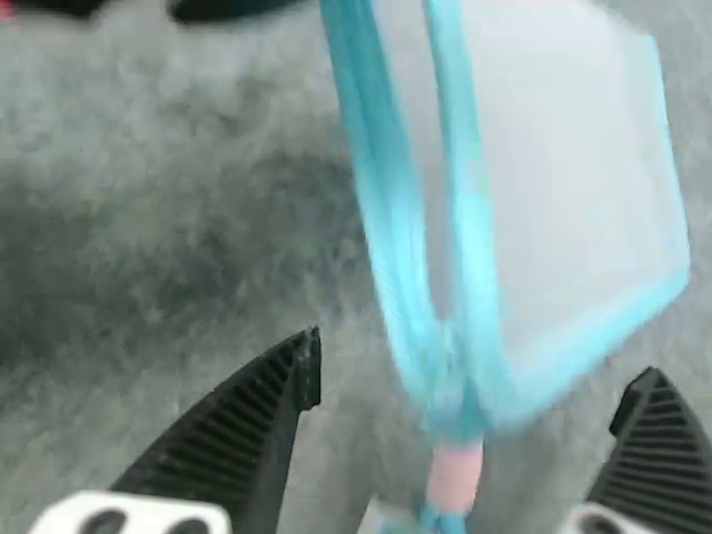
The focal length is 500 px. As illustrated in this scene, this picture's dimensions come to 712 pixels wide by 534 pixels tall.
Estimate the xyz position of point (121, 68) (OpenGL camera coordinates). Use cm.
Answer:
(-9.7, 7.9, -19.9)

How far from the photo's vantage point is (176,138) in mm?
200

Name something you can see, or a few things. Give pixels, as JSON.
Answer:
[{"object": "pouch", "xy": [556, 167]}]

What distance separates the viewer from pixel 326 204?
213 mm

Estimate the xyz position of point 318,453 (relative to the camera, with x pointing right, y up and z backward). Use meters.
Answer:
(-0.018, -0.072, -0.194)

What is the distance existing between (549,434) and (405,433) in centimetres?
6.9

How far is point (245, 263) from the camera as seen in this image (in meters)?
0.200

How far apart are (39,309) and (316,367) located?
114mm

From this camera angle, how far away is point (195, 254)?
0.640 feet

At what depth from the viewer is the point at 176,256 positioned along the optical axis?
19.3 centimetres

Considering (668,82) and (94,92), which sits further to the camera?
(668,82)

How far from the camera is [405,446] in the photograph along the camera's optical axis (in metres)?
0.204

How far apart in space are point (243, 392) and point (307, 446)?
97 mm

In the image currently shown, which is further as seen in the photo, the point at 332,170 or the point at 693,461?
the point at 332,170

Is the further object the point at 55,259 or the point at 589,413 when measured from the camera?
the point at 589,413

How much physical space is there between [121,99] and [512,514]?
0.232 m

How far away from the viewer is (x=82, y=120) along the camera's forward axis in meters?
0.192

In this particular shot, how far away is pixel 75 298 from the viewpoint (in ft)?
0.594
